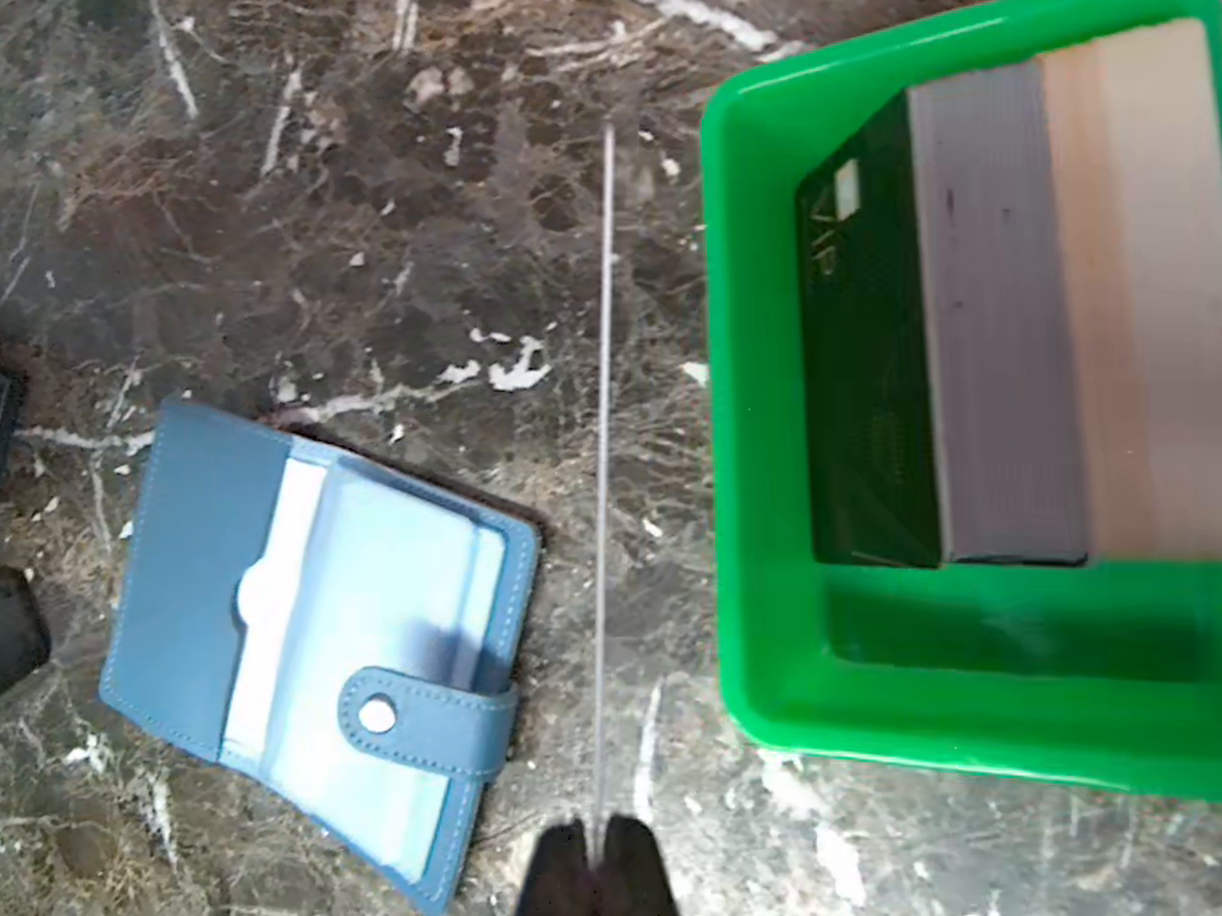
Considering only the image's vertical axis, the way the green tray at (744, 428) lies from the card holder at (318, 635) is up.
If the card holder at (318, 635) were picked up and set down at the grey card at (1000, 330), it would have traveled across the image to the right.
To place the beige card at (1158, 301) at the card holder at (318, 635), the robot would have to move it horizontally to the left in the image.
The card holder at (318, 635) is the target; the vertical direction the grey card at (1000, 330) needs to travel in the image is down.
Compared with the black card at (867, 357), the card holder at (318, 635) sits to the left in the photo.
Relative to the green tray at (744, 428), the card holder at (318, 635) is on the left in the image.
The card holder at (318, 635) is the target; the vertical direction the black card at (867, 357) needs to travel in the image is down.
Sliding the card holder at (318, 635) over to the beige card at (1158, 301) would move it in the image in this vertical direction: up.
